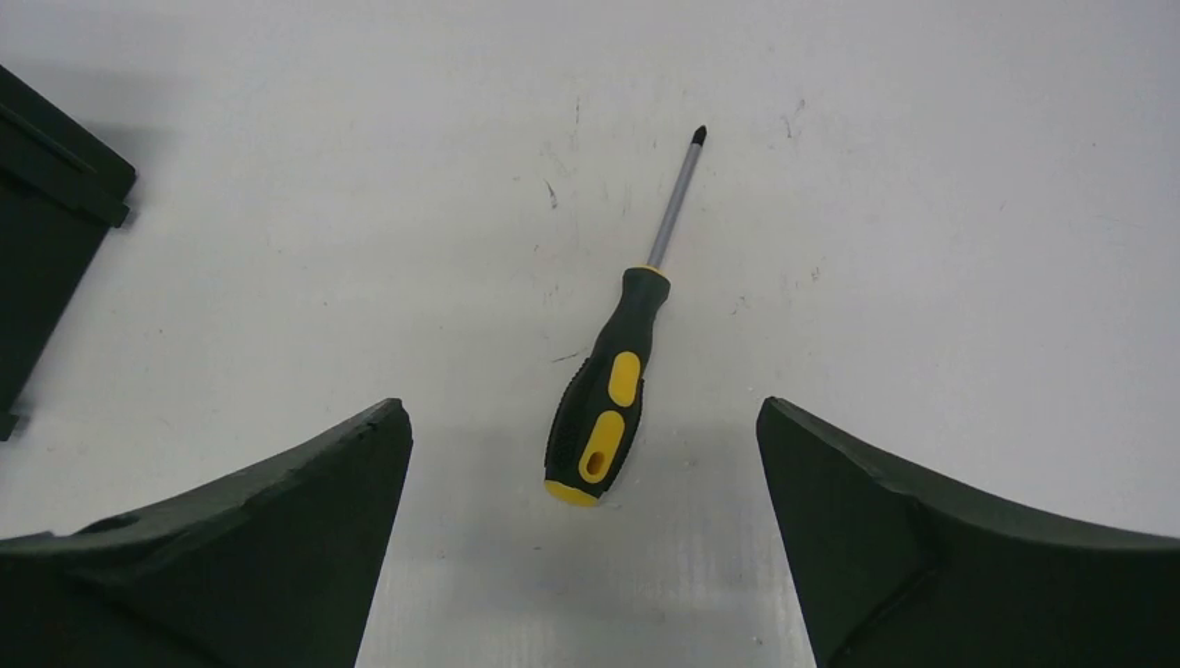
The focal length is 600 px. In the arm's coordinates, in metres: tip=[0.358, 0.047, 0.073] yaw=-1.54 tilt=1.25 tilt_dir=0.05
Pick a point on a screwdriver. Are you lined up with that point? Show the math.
Screwdriver: pixel (608, 404)
Spot straight below the gripper: (595, 439)
Gap right in the picture ≈ 0.004 m
Gap up in the picture ≈ 0.011 m
Picture right, in the arm's axes = (cos(yaw), sin(yaw)) = (cos(-1.54), sin(-1.54)) = (0.031, -1.000)
Picture up, in the arm's axes = (-sin(yaw), cos(yaw)) = (1.000, 0.031)
Move = gap right × picture right + gap up × picture up = 0.004 × (0.031, -1.000) + 0.011 × (1.000, 0.031) = (0.011, -0.004) m
Target = tip + move = (0.358, 0.047) + (0.011, -0.004) = (0.369, 0.043) m
Distance to move = √(0.011² + (-0.004)²) = 0.012 m
Lined up (within 0.02 m)? 0.012 < 0.02, so yes
